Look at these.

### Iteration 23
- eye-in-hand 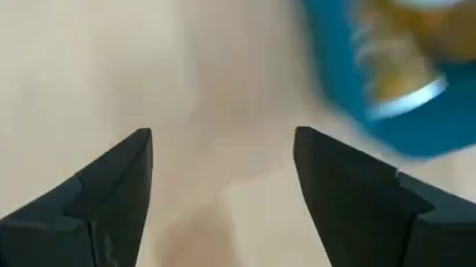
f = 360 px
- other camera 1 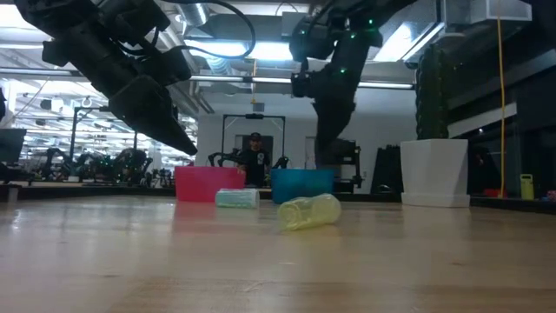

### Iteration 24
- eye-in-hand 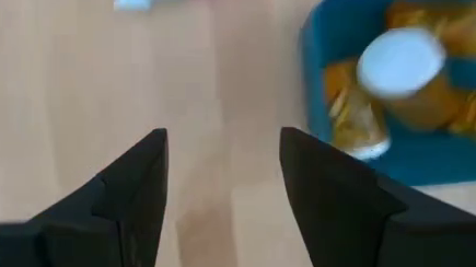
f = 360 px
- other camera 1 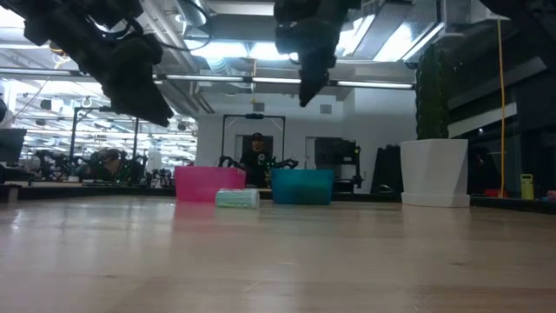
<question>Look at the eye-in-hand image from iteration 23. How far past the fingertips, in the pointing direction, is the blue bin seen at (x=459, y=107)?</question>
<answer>The blue bin seen at (x=459, y=107) is 6.0cm ahead.</answer>
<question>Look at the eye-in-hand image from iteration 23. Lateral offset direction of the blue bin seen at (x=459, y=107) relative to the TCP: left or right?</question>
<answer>It's right for the blue bin seen at (x=459, y=107).</answer>
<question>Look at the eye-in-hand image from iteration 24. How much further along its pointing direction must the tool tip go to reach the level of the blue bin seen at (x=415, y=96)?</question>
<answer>Looks like 10.8cm.</answer>
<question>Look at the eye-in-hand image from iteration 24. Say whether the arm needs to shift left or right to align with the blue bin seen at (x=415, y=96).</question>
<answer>Right, as far as I can tell.</answer>
